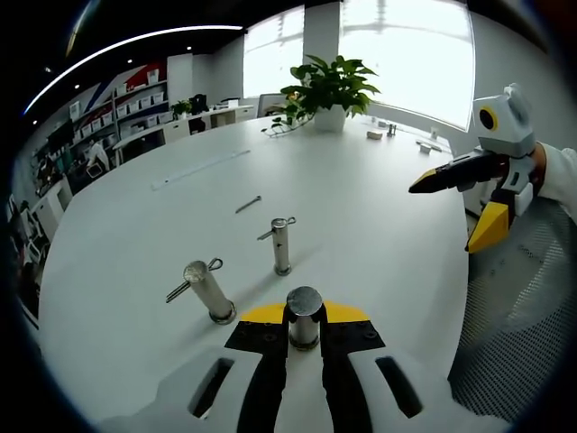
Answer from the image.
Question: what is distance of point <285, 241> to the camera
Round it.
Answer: About 0.17 meters.

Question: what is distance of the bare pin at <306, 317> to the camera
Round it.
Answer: About 0.09 meters.

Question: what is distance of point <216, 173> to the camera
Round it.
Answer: About 0.40 meters.

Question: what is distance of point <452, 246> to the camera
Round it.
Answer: About 0.22 meters.

